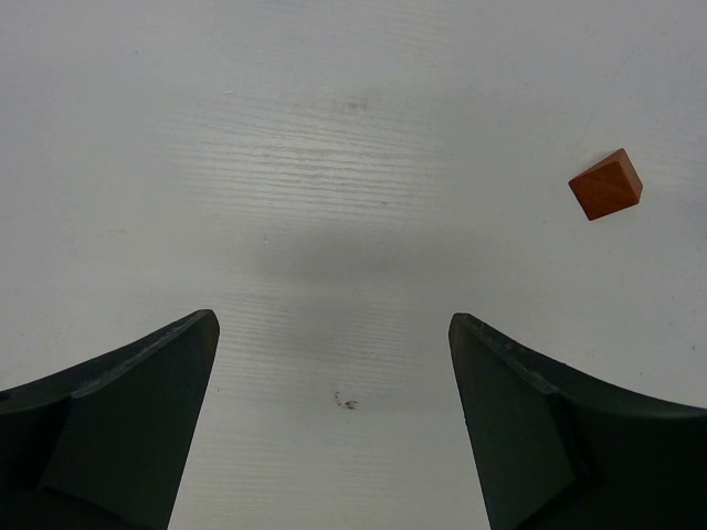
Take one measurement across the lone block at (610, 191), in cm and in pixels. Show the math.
Actual span: about 3.1 cm
Edges: (595, 165), (621, 210)
Span in pixels = sqrt((621 - 595)^2 + (210 - 165)^2) = 52 px
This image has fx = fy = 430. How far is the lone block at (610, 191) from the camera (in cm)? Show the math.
Distance from the camera = focal length * actual span / span in pixels = 430 * 3.1 / 52 = 25.6 cm
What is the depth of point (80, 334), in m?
0.264
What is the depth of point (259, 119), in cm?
25.3
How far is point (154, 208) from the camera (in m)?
0.257
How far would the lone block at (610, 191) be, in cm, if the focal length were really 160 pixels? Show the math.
Distance from the camera = focal length * actual span / span in pixels = 160 * 3.1 / 52 = 9.5 cm
